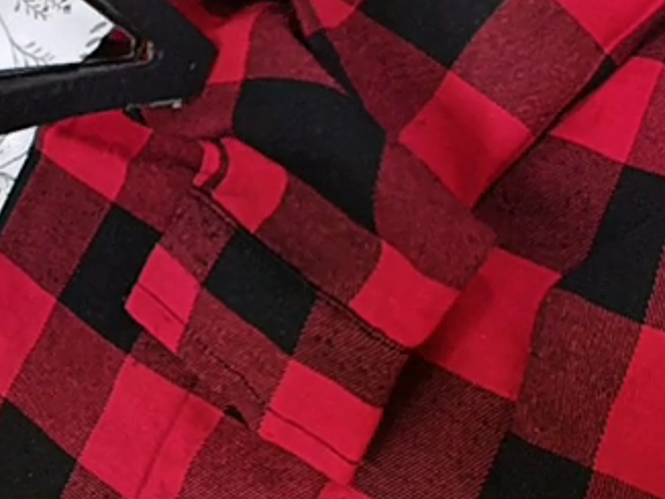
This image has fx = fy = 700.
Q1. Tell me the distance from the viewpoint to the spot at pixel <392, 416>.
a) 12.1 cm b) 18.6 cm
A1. b

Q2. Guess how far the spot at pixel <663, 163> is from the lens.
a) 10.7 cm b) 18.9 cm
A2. b

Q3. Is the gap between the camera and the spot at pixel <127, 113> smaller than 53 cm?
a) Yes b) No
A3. a

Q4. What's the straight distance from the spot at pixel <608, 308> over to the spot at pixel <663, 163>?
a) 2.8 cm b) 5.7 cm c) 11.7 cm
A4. b

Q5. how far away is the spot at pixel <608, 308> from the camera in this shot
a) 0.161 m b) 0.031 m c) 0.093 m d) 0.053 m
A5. a

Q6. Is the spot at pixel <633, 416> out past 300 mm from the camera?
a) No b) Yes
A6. a

